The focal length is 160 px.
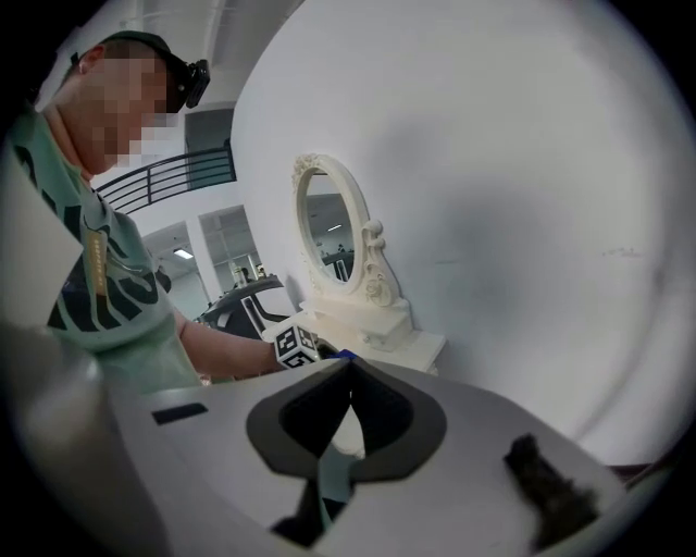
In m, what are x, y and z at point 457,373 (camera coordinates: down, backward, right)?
(0.359, -0.506, 0.398)

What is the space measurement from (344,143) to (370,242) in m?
0.411

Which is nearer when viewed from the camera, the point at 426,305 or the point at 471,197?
the point at 471,197

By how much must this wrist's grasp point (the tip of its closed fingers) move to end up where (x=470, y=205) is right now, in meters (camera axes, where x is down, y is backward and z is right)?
(-0.235, -0.230, 0.302)

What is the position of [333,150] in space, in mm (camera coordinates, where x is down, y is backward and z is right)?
(-538, -590, -76)

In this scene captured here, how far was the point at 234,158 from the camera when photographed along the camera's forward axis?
2149 millimetres

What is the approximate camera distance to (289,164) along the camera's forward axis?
880 millimetres

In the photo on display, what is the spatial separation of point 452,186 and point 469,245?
15.7 centimetres

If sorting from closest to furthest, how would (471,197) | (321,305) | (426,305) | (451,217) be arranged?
(471,197) < (451,217) < (426,305) < (321,305)

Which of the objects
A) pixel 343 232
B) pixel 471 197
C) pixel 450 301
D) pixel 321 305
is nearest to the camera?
pixel 471 197

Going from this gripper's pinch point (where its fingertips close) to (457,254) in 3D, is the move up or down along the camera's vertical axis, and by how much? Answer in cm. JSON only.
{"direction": "up", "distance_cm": 12.0}

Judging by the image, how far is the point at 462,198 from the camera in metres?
0.343

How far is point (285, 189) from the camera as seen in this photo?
40.45 inches

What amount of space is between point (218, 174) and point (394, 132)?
11.412 feet

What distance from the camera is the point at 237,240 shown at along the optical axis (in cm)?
382.8

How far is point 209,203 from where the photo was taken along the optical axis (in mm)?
2092

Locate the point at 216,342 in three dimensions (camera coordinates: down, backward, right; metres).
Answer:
(0.136, -0.281, -0.286)

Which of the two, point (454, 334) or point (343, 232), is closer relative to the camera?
point (454, 334)

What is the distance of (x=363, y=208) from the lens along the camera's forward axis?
0.572m

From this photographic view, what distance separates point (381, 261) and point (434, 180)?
31.4 centimetres

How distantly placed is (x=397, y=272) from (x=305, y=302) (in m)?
0.694

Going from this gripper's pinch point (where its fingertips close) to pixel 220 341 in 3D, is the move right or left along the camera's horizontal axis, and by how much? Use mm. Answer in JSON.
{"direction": "left", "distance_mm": 276}

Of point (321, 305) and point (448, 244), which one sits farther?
point (321, 305)

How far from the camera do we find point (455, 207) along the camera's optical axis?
36.6cm

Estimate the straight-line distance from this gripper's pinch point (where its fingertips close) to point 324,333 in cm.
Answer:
72.5

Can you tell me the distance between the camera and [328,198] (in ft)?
2.370

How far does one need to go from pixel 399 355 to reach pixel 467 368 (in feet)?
0.864
